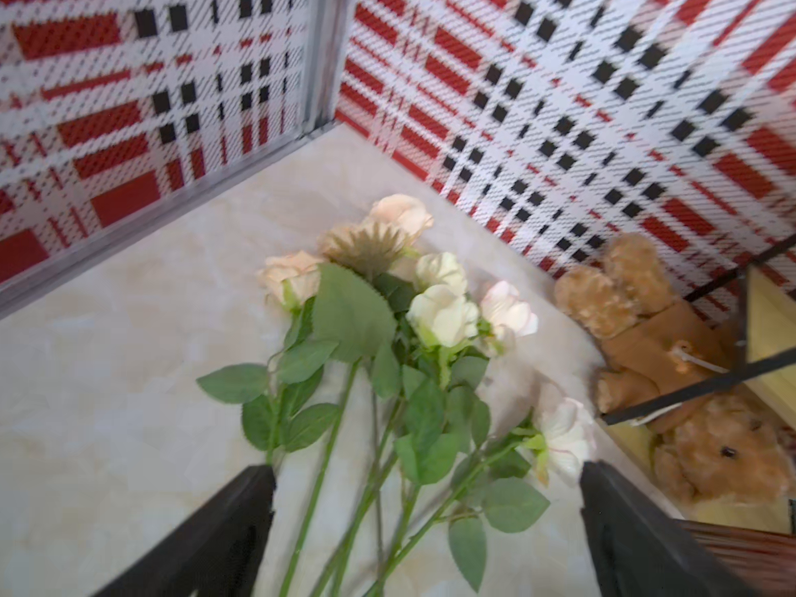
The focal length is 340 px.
If I want a cropped picture showing the green flower stem located at (293,562) without the teddy bear located at (721,458), should I cut from the left or right side? Answer in JSON. Answer: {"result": "right"}
If the picture were mirrored horizontally, on which side of the green flower stem located at (293,562) would the teddy bear located at (721,458) show up, left or right? Answer in JSON. Answer: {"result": "left"}
Using a depth slice that isolates whichever of the teddy bear located at (721,458) and the green flower stem located at (293,562) is nearer, would the slice exclude the green flower stem located at (293,562)? Answer in JSON. Answer: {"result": "no"}
If a flash went off at the camera, which object would its light reach last, the teddy bear located at (721,458) or the green flower stem located at (293,562)? Answer in JSON. Answer: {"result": "the teddy bear"}
